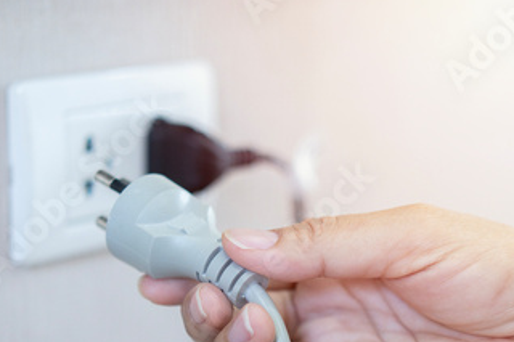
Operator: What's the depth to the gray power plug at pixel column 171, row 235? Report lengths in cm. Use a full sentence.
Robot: The z-distance from the camera to the gray power plug at pixel column 171, row 235 is 45.4 cm.
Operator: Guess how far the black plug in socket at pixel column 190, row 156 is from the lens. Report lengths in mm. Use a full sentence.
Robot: From where the picture was taken, the black plug in socket at pixel column 190, row 156 is about 533 mm away.
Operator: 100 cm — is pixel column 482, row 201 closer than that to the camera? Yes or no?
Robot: yes
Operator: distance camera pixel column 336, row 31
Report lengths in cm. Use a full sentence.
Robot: The camera sees pixel column 336, row 31 at a depth of 59.4 cm.
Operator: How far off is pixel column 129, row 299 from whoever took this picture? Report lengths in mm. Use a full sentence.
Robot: Pixel column 129, row 299 has a depth from the camera of 547 mm.
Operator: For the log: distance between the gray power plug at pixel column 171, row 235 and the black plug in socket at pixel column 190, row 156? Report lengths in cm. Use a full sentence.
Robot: Measured point to point, the gray power plug at pixel column 171, row 235 and the black plug in socket at pixel column 190, row 156 are 8.6 cm apart.
